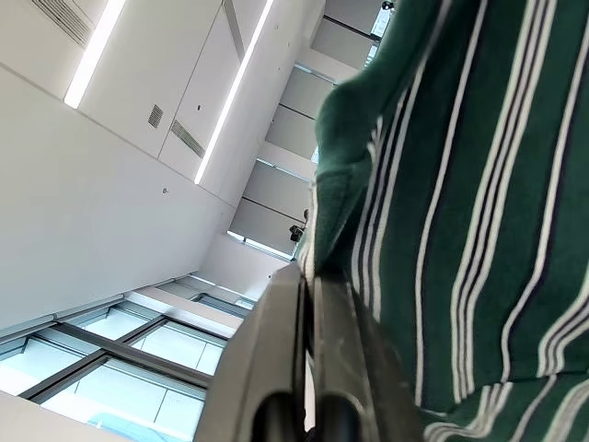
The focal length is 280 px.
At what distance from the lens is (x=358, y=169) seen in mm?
80

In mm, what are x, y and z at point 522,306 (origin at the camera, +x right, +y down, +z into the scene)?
(89, 26, 111)

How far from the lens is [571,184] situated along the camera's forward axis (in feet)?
0.33

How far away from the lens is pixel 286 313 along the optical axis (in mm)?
68

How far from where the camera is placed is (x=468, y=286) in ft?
0.37

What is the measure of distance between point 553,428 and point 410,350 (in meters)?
0.06

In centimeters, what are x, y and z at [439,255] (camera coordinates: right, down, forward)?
(5.7, 0.6, 11.3)

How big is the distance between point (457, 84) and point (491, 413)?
0.416ft

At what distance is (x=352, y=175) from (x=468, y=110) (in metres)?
0.06

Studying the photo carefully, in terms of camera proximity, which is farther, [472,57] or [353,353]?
[472,57]

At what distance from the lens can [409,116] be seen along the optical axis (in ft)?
0.33

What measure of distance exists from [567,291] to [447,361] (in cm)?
5.3

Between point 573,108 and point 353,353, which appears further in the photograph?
point 573,108

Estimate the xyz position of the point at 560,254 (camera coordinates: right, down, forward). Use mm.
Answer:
(98, 5, 104)

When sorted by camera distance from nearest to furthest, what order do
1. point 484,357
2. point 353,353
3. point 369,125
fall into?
point 353,353, point 369,125, point 484,357

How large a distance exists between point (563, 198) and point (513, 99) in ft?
0.13

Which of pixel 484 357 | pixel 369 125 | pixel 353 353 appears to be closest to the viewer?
pixel 353 353

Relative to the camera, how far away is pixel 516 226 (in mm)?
107

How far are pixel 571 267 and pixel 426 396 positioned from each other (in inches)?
3.03

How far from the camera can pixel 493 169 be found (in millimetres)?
104

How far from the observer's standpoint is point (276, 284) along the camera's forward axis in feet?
0.25

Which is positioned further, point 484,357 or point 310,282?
point 484,357

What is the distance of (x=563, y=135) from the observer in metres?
0.10
